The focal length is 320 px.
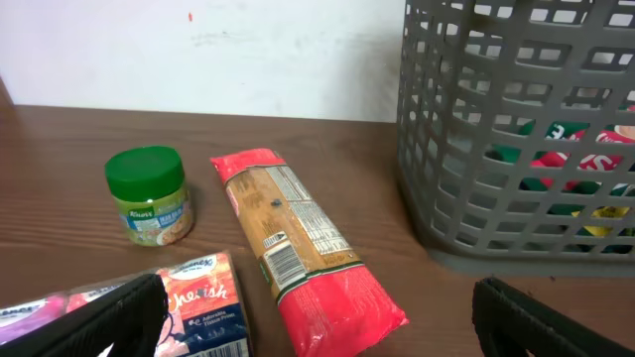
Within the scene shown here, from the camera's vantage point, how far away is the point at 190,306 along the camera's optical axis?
0.210 meters

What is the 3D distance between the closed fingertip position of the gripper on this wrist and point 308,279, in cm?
17.4

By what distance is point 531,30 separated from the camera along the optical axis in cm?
17.9

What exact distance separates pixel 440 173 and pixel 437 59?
0.311 feet

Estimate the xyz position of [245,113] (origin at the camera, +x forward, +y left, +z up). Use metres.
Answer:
(0.615, 0.142, 0.125)

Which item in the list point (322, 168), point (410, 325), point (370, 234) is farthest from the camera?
point (322, 168)

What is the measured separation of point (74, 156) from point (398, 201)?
0.462 metres

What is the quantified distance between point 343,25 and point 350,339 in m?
0.476

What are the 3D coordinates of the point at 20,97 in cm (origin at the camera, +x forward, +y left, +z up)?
(59.9, 56.3, 15.3)

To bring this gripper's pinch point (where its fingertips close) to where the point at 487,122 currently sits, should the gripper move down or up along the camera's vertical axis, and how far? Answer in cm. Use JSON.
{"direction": "up", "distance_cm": 7.3}

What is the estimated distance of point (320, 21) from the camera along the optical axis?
528mm

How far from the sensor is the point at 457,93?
0.229 metres

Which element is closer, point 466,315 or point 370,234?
point 466,315

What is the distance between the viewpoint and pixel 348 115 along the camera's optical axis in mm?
617

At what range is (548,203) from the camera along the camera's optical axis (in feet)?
0.832

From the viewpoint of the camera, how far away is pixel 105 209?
1.205 feet

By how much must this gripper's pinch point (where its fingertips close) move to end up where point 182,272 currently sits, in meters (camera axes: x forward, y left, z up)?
(0.137, 0.099, -0.034)

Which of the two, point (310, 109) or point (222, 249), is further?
point (310, 109)

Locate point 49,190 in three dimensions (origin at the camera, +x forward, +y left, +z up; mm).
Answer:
(390, 332, -14)

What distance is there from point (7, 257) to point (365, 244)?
34.7cm

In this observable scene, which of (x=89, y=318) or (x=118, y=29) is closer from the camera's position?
(x=89, y=318)

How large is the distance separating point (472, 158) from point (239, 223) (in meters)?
0.245

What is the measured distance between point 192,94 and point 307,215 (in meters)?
0.397

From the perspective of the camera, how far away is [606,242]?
279 mm

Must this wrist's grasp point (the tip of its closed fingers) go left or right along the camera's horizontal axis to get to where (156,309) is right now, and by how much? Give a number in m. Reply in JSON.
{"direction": "left", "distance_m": 0.046}

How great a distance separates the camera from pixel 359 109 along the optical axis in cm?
61.0

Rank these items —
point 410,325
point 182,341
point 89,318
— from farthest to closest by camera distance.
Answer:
point 410,325, point 182,341, point 89,318
